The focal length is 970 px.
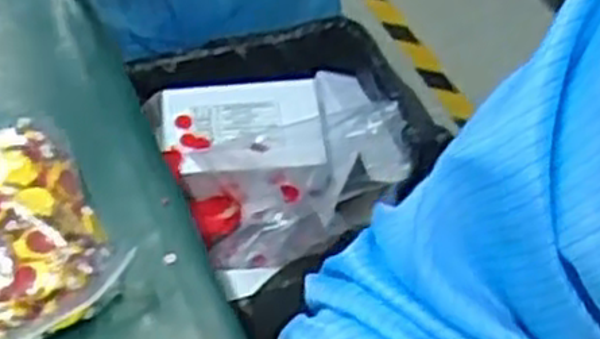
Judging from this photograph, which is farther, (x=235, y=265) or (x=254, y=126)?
(x=254, y=126)

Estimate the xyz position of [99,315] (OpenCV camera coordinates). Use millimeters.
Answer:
(-105, 76, 505)

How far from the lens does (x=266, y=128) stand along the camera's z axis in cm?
87.1

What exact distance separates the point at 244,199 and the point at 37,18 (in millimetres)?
234

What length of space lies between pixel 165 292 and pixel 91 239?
0.050 meters

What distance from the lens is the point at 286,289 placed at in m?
0.697

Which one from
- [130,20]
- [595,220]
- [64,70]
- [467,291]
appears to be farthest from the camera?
[130,20]

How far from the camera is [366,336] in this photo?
1.193 ft

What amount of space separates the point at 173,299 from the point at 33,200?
0.306 ft

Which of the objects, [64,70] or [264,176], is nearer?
[64,70]

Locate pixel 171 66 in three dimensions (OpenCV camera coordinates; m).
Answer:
(-0.118, -0.094, 0.900)

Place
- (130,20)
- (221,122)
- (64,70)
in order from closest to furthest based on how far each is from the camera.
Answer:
(64,70) < (221,122) < (130,20)

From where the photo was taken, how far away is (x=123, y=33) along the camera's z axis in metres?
1.039

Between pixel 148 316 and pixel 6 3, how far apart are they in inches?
12.77

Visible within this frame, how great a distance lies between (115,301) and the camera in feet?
1.674

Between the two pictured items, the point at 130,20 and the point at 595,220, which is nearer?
the point at 595,220

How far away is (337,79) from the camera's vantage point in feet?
2.972

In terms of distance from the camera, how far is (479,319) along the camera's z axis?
36.1 centimetres

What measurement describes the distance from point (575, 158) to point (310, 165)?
1.645 feet

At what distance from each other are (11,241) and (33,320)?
0.151 feet

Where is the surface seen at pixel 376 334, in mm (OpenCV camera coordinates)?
(29, 62, 364)

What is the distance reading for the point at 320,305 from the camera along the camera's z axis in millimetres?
394

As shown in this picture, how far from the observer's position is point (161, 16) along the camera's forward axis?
1027 millimetres
